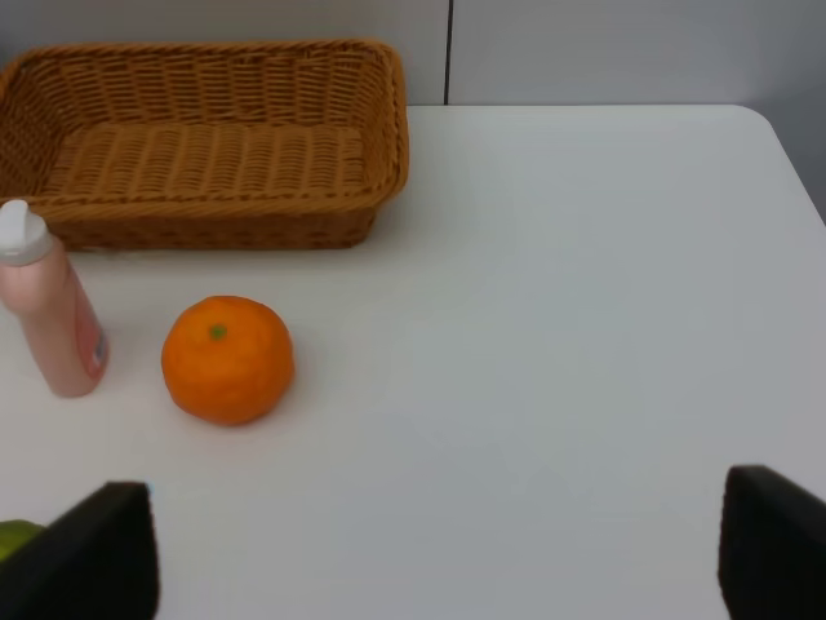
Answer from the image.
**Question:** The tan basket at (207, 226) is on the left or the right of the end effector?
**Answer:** Left

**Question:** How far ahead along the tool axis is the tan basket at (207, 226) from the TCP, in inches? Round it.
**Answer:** 15 in

